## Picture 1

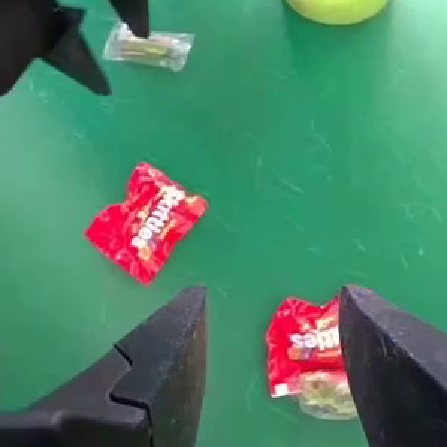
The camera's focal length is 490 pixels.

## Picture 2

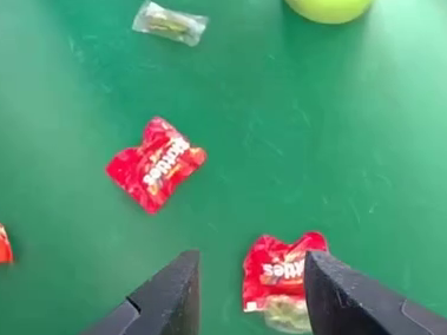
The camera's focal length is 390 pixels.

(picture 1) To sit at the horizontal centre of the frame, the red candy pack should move right.
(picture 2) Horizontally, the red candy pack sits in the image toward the left.
